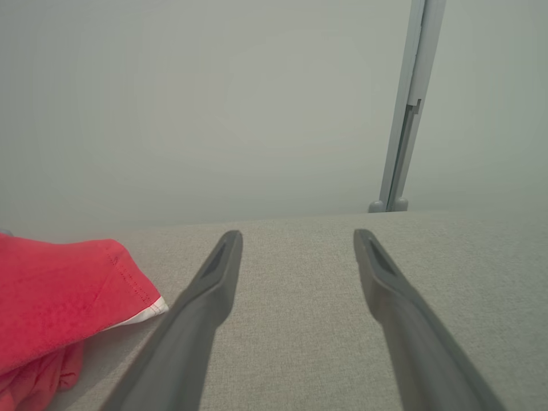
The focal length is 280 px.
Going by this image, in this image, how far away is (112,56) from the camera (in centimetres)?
55.6

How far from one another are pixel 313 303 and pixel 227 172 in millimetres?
465

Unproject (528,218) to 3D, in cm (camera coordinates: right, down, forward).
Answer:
(42.4, 2.0, 41.8)

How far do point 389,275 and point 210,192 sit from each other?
653mm

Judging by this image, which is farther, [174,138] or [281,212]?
[281,212]

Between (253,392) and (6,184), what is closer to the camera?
(253,392)

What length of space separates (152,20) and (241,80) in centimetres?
18.3

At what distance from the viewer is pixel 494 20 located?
1.825 ft

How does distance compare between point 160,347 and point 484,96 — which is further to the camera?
point 484,96

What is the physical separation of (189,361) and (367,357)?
20.9 cm

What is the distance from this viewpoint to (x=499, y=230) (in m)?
0.384

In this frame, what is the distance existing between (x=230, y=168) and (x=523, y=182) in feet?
2.730

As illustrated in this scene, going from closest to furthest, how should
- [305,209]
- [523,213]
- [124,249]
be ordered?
1. [124,249]
2. [523,213]
3. [305,209]

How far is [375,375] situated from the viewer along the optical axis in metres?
0.209

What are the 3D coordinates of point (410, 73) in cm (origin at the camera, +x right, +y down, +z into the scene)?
(30.4, -29.5, 61.0)

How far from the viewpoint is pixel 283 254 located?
1.174 ft

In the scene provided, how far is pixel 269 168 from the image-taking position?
0.686 metres

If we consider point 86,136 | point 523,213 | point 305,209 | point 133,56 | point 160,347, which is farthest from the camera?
point 305,209

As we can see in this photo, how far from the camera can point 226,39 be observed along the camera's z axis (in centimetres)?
56.0

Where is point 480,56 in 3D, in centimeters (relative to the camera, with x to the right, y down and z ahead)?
(46.5, -33.8, 59.0)

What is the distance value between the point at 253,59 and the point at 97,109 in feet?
1.070

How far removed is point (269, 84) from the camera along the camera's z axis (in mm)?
602

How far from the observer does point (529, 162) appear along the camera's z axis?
0.711 m
